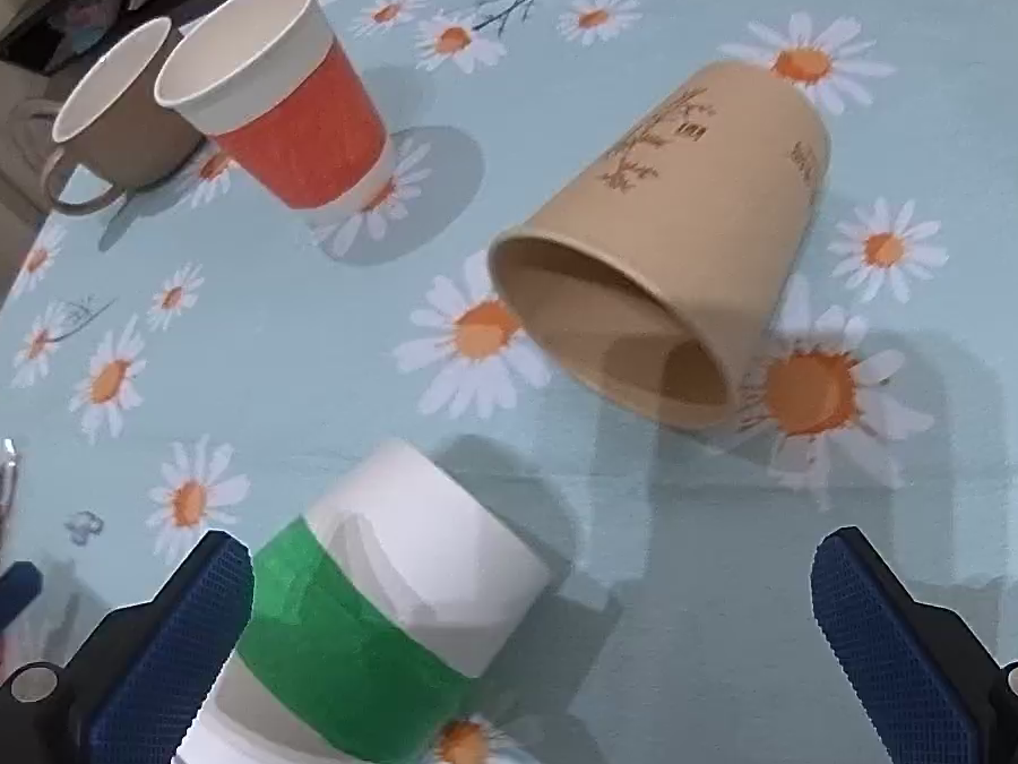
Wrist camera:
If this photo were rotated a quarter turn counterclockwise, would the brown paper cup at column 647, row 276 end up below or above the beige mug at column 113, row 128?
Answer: above
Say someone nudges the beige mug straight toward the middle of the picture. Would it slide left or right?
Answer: right
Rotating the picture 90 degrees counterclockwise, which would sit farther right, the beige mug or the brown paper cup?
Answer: the brown paper cup
